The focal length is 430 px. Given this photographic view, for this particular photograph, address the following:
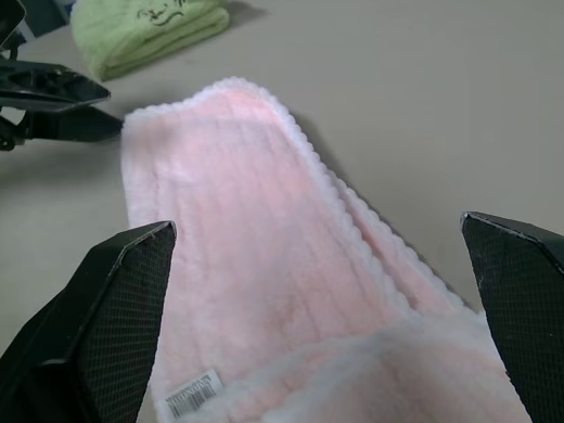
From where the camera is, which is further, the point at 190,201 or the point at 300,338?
the point at 190,201

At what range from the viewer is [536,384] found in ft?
0.24

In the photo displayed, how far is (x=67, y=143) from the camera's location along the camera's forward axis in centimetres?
34.9

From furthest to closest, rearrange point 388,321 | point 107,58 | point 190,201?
point 107,58, point 190,201, point 388,321

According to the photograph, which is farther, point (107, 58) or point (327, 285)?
point (107, 58)

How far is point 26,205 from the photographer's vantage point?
304 millimetres

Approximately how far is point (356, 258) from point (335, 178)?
0.06m

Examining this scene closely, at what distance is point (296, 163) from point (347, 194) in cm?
4.1

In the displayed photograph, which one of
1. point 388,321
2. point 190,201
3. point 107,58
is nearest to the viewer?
point 388,321

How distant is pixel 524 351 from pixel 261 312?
12.5 centimetres

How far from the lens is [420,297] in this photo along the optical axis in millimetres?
172

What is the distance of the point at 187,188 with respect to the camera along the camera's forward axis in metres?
0.27

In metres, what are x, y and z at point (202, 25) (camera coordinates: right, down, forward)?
(-0.082, -0.192, 0.436)

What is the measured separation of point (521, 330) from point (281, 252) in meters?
0.14

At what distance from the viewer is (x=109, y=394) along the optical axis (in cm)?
6.6

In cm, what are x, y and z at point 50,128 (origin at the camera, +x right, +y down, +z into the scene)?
(-15.8, -5.7, 28.9)

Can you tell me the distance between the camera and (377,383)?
0.15 m

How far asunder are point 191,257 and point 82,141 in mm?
143

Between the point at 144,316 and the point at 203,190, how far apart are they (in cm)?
18.4

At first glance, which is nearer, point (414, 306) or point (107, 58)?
point (414, 306)

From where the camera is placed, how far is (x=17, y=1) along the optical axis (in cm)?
28.4

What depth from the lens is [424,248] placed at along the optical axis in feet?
0.63

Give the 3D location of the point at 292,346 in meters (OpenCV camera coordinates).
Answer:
(0.004, 0.054, 0.173)
